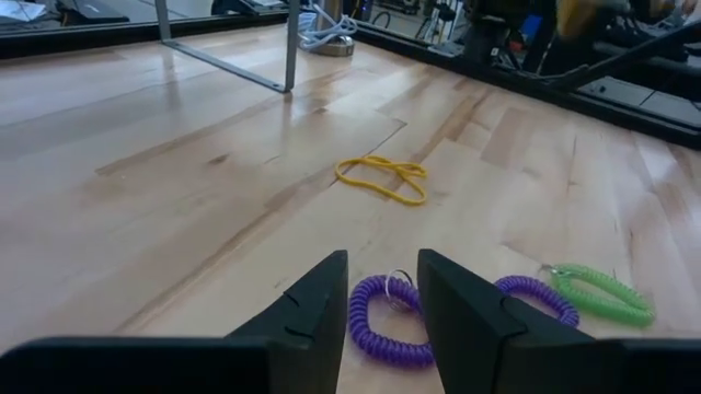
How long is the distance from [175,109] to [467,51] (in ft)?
1.60

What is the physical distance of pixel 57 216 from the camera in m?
0.20

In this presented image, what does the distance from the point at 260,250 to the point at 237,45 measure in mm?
424

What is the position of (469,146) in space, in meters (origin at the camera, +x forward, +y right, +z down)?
(0.385, 0.126, -0.059)

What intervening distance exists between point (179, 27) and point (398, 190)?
0.43 meters

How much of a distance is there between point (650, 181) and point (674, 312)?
0.23 m

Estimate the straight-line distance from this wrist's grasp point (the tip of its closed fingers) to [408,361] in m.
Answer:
0.08

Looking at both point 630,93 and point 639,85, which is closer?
point 630,93

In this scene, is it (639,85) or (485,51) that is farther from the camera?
(639,85)

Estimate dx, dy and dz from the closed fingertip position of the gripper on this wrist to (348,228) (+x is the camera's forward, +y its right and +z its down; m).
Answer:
(0.133, -0.013, 0.000)

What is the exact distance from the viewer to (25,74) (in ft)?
1.10

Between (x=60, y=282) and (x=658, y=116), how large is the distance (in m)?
0.74

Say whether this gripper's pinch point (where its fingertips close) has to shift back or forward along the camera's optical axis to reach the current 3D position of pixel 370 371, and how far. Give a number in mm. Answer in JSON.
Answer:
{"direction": "forward", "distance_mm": 55}

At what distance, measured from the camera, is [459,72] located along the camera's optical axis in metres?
0.62

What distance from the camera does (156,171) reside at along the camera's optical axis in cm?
25.4

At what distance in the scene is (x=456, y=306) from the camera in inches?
3.08

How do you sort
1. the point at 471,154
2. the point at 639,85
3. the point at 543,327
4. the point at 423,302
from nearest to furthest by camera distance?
the point at 543,327, the point at 423,302, the point at 471,154, the point at 639,85

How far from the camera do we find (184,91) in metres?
0.37

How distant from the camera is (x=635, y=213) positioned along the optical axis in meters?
0.33

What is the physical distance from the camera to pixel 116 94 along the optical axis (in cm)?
33.8

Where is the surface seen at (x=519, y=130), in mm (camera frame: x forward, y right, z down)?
(452, 213, -90)

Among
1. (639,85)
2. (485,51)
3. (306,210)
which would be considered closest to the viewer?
(306,210)

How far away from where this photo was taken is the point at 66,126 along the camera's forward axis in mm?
280

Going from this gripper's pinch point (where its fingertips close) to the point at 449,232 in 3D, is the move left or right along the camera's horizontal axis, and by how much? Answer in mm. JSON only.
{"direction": "right", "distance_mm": 60}

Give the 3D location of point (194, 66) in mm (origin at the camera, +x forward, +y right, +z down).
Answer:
(431, -195, -165)

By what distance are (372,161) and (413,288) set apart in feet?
0.47

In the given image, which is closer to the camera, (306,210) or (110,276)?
(110,276)
